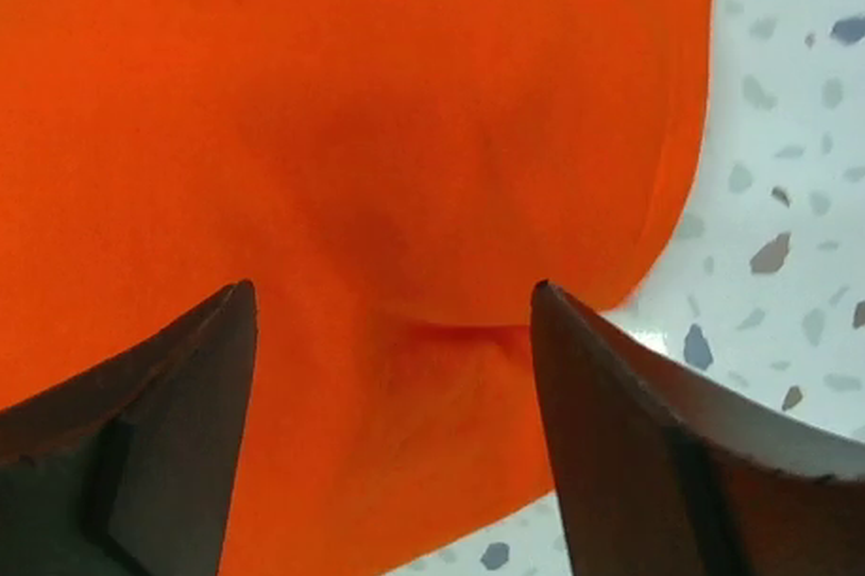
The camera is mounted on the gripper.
Q: how far left-right is the orange cloth at [252, 25] relative to the hand
A: left by 2.4 in
Q: How far back from the lens is the orange cloth at [252, 25]?
A: 12.5 in
